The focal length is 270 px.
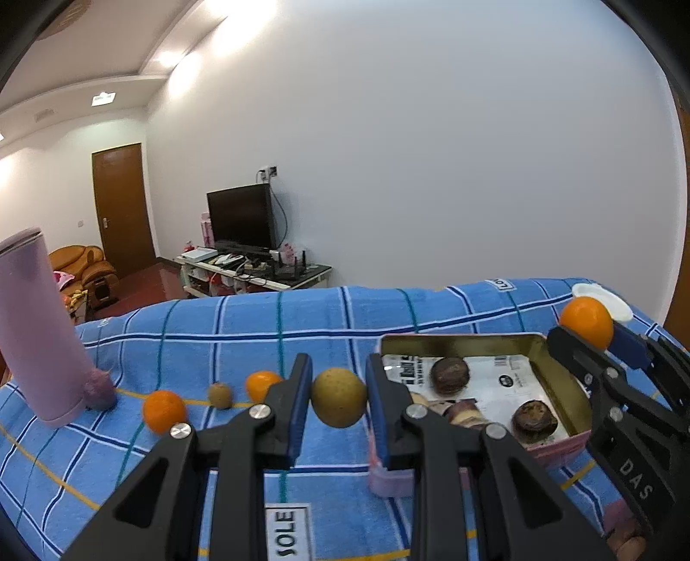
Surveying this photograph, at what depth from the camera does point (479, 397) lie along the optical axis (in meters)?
0.226

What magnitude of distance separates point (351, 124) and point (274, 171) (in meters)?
0.649

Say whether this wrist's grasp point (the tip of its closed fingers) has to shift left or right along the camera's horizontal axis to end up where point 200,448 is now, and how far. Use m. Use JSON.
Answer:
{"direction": "left", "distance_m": 0.042}

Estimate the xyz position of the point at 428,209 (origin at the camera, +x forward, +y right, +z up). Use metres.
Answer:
(1.160, 0.437, 0.411)

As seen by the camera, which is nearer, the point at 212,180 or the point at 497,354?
the point at 497,354

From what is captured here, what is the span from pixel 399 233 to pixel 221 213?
1407 millimetres

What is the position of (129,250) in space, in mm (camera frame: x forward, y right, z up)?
(3133, -3251, 692)

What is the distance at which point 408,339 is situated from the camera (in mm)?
263

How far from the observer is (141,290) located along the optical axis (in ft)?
8.801

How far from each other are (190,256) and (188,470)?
232.6 cm

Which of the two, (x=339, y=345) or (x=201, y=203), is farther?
(x=201, y=203)

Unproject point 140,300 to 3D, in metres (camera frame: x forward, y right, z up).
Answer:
(2.421, -2.267, -0.056)

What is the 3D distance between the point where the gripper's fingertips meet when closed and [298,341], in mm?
164

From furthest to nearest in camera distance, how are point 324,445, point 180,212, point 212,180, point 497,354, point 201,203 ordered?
1. point 180,212
2. point 201,203
3. point 212,180
4. point 497,354
5. point 324,445

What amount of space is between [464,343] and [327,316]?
6.20 inches

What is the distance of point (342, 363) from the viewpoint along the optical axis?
28.2 centimetres

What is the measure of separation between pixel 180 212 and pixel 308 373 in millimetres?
3280

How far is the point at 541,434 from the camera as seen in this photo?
151 millimetres

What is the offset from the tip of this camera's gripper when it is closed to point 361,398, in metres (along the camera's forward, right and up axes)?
(-0.026, 0.010, -0.008)

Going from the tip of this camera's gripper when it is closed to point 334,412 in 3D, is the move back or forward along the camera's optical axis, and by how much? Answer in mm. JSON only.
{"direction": "back", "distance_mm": 29}

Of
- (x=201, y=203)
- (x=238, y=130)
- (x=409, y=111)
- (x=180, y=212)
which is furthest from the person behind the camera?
(x=180, y=212)

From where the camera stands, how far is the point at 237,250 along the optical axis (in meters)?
1.879

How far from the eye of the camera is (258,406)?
3.15 inches

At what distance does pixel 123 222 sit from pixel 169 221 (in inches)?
40.87

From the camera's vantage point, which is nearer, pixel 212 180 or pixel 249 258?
pixel 249 258

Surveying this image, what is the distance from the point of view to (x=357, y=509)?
5.52 inches

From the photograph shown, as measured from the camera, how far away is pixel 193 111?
6.246 ft
